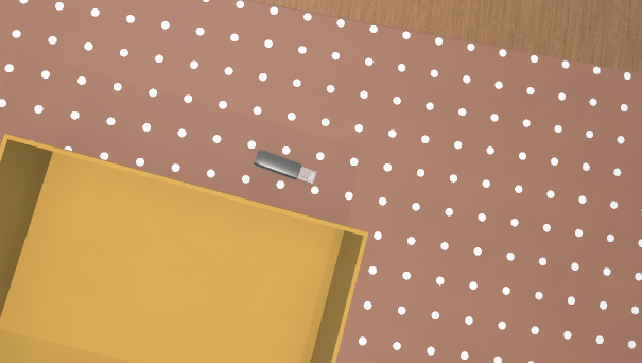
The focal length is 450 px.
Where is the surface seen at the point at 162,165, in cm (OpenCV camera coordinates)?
(-14.4, -1.5, 39.7)

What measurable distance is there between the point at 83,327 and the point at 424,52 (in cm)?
40.0

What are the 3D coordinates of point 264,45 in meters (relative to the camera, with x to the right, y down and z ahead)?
(-0.053, -0.128, 0.414)

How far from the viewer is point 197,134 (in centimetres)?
40.2

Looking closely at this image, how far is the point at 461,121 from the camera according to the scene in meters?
0.44

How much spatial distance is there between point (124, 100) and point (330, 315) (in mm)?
263

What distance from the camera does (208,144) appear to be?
0.40 m

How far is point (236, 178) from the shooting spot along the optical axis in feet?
1.33

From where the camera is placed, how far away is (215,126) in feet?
1.33

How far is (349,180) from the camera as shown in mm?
421

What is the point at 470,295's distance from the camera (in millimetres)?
433

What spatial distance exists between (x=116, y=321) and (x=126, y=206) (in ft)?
0.33

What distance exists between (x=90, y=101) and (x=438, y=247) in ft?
1.14

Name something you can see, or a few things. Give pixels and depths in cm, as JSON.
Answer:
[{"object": "plug", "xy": [283, 167], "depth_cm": 39.9}, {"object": "bin", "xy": [136, 300], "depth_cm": 38.7}]

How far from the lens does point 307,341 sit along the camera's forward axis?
0.41 meters
